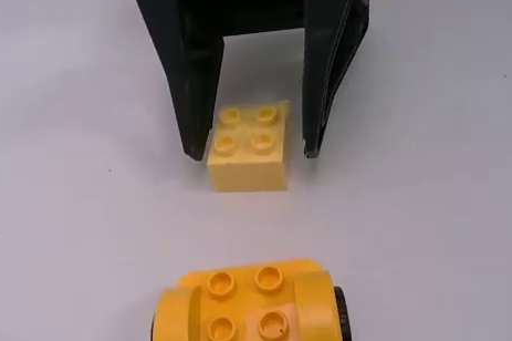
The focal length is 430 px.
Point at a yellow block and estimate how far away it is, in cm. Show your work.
Position in the image: (247, 154)
Edges: (247, 105), (247, 190)
Apparent size = 190 - 105 = 85 px
True size ≈ 3.9 cm
Distance = focal length * true size / apparent size = 430 * 3.9 / 85 = 19.7 cm
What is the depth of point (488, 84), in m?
0.203
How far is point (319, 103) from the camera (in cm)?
16.5
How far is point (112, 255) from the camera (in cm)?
19.1
